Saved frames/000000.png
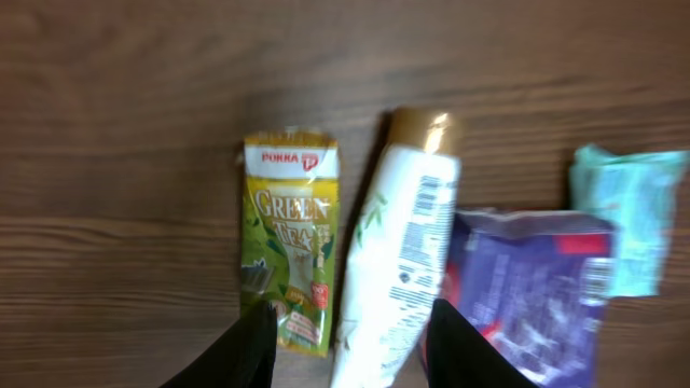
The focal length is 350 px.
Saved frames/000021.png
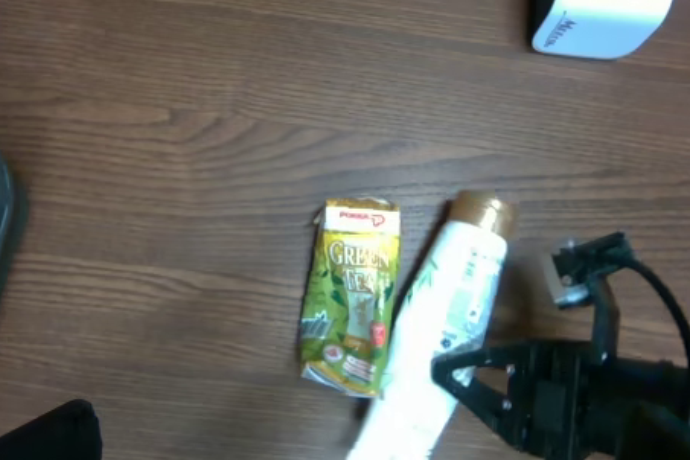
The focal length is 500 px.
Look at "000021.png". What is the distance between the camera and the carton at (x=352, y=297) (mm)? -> Close to 339 millimetres.
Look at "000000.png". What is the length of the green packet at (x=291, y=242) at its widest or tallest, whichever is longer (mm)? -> 129 millimetres.
